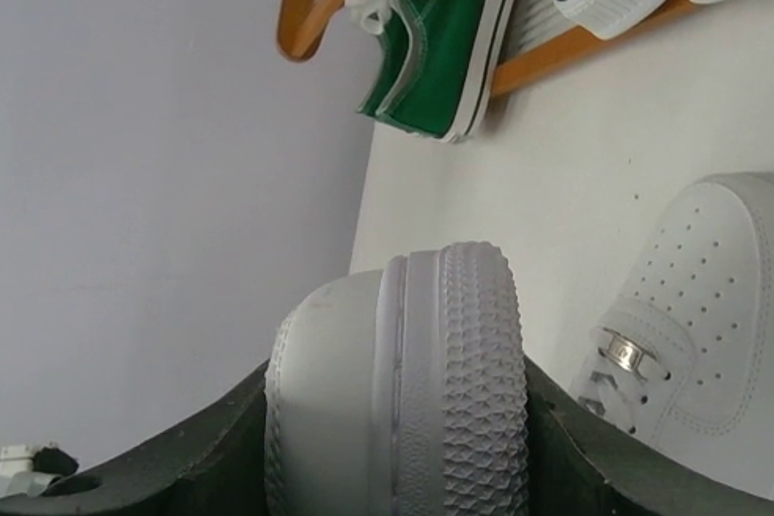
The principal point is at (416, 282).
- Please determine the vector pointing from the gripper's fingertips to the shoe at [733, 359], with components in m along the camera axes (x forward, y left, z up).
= (0.080, -0.122, -0.009)
